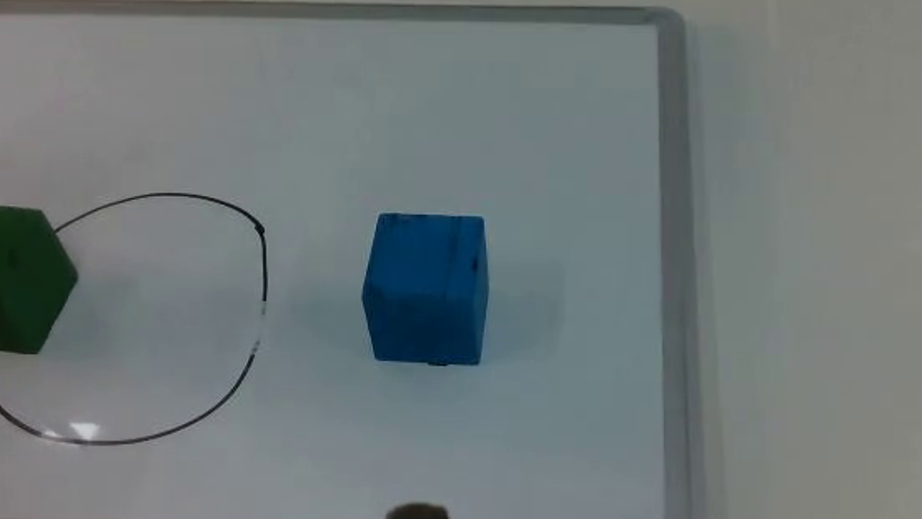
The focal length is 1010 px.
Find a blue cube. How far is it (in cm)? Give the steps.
Location: (428, 288)
Edges: (423, 361), (428, 215)
Size in the image = sqrt((428 - 423)**2 + (361 - 215)**2) = 146 px
Actual size ~ 6.7 cm
Distance = focal length * actual size / size in the image = 1010 * 6.7 / 146 = 46.3 cm
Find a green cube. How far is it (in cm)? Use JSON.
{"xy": [12, 275], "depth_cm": 45.1}
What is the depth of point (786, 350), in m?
0.474
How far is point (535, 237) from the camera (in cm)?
51.9
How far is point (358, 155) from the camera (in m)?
0.565
